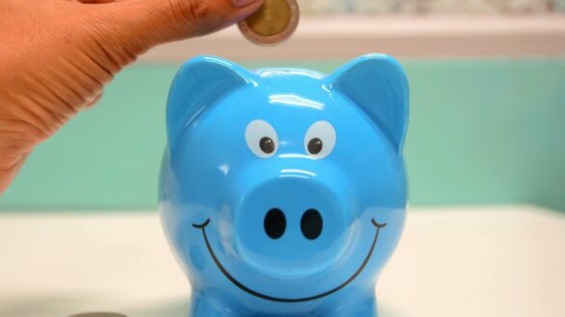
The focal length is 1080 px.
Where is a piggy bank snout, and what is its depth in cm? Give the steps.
Position in the image: (290, 227)
Endpoints: (235, 233), (346, 220)
Apparent size = √((346 − 235)² + (233 − 220)²) = 112 px
Real size ≈ 4.1 cm
Distance = focal length × real size ÷ apparent size = 1080 × 4.1 ÷ 112 = 39.5 cm
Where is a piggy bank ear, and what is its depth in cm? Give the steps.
Position in the image: (377, 92)
Endpoints: (352, 60), (406, 132)
Apparent size = √((406 − 352)² + (132 − 60)²) = 90 px
Real size ≈ 3.5 cm
Distance = focal length × real size ÷ apparent size = 1080 × 3.5 ÷ 90 = 42.0 cm
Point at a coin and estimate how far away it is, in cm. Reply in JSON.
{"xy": [272, 17], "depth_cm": 46.9}
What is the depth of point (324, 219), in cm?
39.5
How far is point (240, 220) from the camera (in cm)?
39.4
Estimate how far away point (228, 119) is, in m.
0.416
